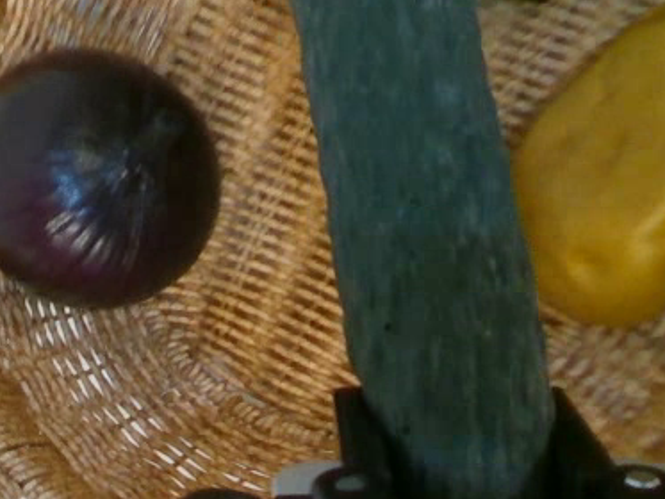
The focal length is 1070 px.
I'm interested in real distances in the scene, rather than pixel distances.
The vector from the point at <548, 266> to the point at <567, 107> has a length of 44mm.
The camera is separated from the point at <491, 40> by 353mm.
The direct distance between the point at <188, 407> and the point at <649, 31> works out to 185mm.
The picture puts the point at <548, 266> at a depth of 303mm.
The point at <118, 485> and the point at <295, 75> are 148mm apart.
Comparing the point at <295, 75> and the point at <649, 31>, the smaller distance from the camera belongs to the point at <649, 31>.
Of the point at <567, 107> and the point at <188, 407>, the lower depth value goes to the point at <567, 107>.
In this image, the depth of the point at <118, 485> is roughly 325mm.
